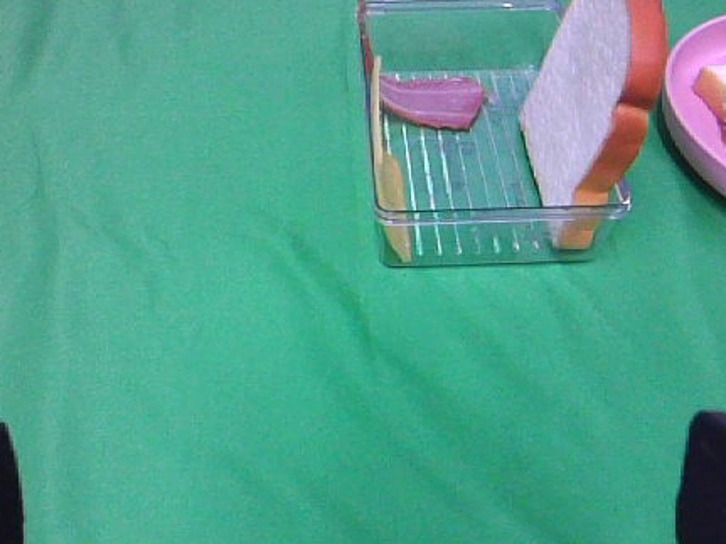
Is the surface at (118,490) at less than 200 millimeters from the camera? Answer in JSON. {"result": false}
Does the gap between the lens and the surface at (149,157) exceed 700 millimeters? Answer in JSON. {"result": false}
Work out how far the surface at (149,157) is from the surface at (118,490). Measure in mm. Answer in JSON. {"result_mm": 218}
